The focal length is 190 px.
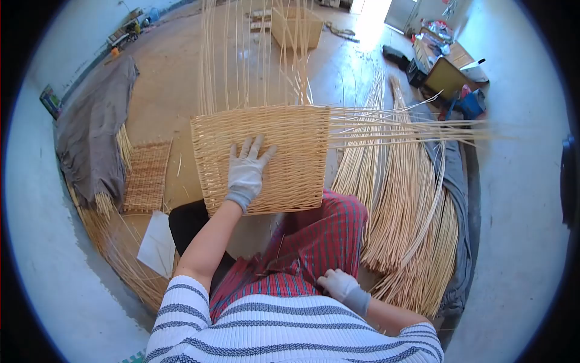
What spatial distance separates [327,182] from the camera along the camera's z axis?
1.048 m

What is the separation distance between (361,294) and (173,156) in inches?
47.82

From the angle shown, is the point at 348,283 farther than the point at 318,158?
No

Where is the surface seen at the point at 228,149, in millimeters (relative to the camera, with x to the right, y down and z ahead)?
(-181, -91, 512)

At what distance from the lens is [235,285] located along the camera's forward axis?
0.469 meters

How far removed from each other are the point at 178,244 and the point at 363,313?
1.835 feet

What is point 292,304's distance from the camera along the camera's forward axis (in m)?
0.276

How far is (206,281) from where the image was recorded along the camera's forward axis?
1.054 feet

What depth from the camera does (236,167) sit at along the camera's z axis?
0.456 meters

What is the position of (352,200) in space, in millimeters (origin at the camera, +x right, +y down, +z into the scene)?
(192, 60, 563)

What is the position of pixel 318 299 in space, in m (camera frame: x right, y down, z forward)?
(0.051, 0.219, 0.292)

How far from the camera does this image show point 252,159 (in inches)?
18.85

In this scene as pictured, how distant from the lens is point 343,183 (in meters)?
1.048

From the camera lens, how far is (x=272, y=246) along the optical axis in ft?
2.244

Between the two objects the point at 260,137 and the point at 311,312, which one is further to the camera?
the point at 260,137

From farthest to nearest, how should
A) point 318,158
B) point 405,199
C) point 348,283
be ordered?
point 405,199 > point 318,158 > point 348,283

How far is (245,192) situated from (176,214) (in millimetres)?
282

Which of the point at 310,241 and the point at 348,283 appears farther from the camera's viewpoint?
the point at 310,241

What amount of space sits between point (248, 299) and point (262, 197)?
360mm

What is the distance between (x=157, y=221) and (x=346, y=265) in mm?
971

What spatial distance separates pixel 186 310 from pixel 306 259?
16.25 inches

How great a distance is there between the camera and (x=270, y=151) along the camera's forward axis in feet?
1.665

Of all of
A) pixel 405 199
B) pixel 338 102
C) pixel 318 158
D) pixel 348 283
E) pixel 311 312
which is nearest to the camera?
pixel 311 312
